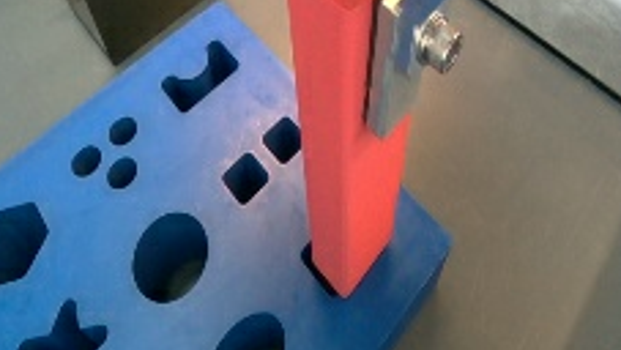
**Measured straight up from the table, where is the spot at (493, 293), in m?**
0.000 m

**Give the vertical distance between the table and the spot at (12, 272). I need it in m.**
0.019 m

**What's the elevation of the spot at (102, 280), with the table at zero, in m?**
0.050 m

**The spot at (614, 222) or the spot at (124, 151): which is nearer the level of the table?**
the spot at (614, 222)

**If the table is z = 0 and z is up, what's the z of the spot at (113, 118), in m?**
0.050 m

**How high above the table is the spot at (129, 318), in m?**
0.050 m

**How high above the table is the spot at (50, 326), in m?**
0.050 m

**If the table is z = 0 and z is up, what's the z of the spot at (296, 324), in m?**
0.049 m

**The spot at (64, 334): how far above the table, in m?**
0.038 m

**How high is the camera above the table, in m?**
0.273 m

